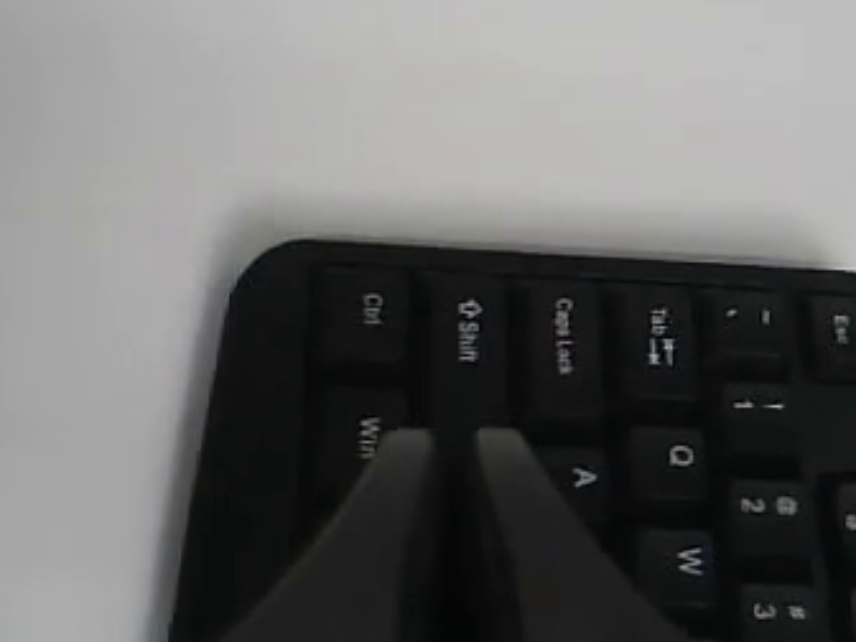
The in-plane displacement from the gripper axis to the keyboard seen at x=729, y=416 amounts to 56mm to the right and 42mm down.
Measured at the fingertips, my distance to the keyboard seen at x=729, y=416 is 131mm.
